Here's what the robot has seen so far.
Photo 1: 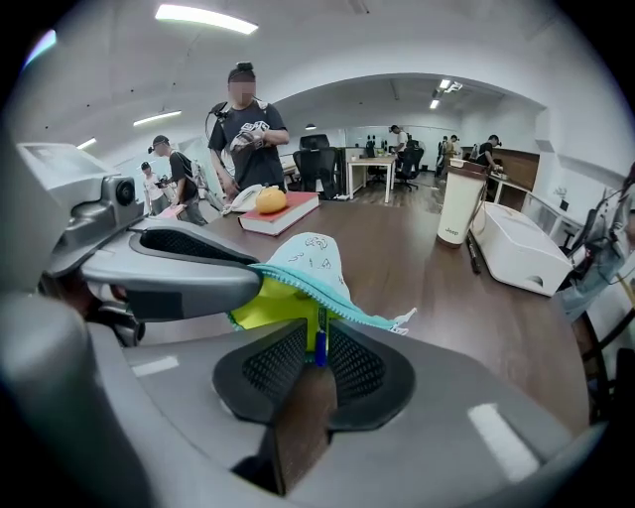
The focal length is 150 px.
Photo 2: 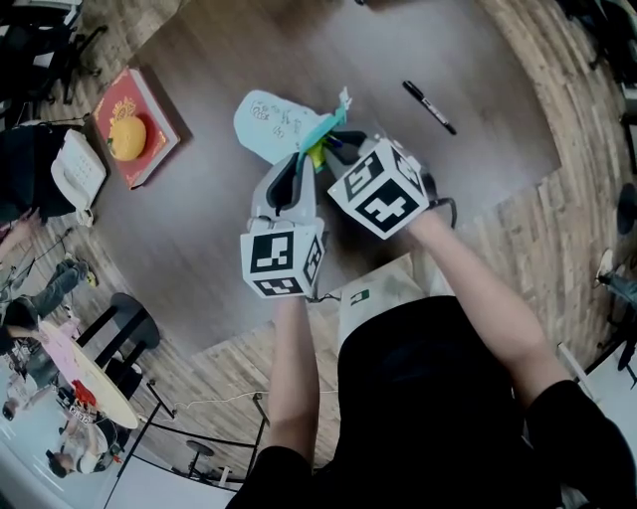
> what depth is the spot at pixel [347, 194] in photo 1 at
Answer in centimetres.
279.8 cm
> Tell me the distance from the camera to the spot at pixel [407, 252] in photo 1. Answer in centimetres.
29.3 cm
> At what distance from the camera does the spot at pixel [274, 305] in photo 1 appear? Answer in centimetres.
11.6 cm
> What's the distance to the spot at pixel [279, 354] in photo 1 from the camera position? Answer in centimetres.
7.4 cm
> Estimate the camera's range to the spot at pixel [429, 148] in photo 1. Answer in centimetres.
386.6 cm
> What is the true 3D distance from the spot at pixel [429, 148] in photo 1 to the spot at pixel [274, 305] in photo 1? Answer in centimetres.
645.0 cm
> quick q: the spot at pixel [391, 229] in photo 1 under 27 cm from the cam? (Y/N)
N
